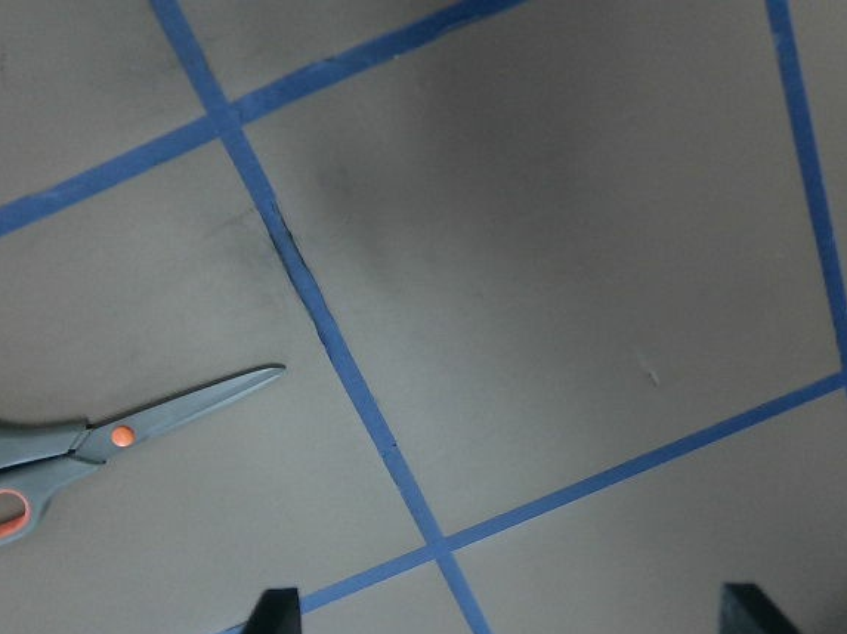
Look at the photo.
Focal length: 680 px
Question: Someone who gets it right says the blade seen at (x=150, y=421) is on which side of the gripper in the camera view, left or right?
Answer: Left.

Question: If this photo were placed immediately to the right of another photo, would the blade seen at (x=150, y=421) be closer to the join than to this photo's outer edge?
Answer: Yes.

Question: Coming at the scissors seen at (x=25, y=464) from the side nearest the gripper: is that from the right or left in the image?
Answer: Right.

